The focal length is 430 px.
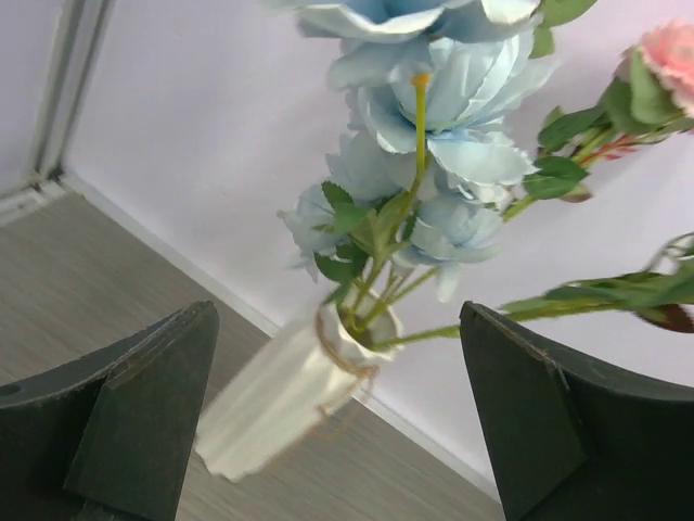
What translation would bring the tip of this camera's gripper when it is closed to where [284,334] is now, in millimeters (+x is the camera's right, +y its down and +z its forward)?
(-46, 38, 185)

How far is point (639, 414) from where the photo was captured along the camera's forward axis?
2.39 inches

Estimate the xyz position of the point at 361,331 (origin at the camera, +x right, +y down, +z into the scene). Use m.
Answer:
(0.010, 0.051, 0.318)

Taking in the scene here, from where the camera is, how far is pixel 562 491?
0.270 feet

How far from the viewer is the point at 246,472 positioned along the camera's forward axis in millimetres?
429

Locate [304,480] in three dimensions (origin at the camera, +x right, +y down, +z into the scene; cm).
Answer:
(-4.8, 23.7, 46.2)

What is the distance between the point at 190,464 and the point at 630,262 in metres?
0.488

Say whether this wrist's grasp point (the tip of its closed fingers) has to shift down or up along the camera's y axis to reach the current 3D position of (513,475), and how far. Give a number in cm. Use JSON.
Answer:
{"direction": "down", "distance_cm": 3.5}

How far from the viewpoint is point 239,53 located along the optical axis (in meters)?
0.433

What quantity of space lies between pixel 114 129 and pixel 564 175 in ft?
1.623

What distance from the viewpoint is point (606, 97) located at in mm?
287

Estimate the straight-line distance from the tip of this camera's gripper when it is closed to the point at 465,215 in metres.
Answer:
0.095

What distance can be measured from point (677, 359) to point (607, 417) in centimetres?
53.9

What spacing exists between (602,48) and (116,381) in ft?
1.439

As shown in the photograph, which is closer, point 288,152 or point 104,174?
point 288,152

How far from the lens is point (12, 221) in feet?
1.474

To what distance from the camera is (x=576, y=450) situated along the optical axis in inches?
3.04

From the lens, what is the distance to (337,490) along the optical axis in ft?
1.569

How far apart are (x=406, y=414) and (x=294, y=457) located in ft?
0.681

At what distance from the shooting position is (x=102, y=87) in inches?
19.14

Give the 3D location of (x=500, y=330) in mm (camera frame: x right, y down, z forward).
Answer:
(41, 18, 114)

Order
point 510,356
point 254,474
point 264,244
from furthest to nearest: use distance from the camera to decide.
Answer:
point 264,244, point 254,474, point 510,356

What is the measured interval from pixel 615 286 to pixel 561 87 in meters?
0.269

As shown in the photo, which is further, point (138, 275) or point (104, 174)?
point (104, 174)

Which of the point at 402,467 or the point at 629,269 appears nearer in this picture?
the point at 629,269

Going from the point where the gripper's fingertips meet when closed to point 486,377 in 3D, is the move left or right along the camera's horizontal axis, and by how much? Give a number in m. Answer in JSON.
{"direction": "right", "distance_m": 0.044}

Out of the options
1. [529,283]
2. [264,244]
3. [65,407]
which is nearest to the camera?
[65,407]
